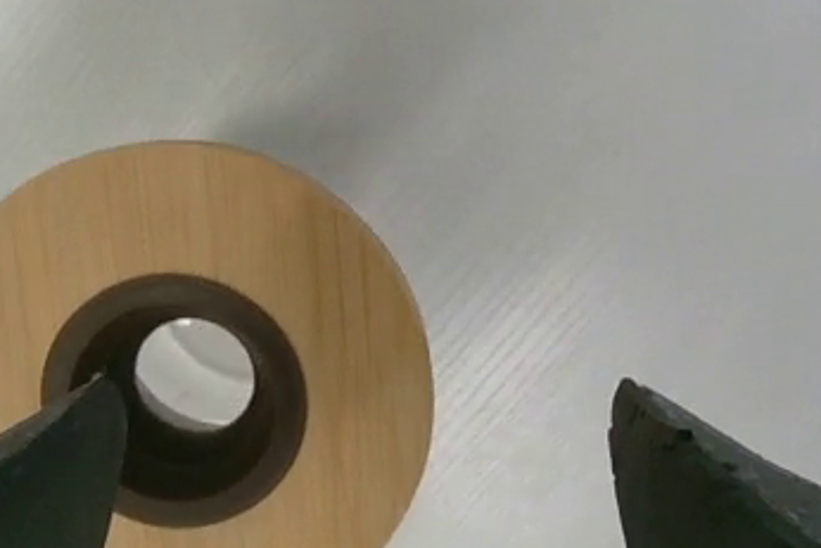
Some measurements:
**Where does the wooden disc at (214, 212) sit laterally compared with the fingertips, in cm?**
Should be 3.5 cm left.

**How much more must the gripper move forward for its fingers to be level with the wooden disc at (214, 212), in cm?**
6.4 cm ahead.

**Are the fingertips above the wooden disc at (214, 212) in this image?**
No.

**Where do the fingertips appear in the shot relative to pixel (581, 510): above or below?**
The fingertips appear above pixel (581, 510) in the shot.

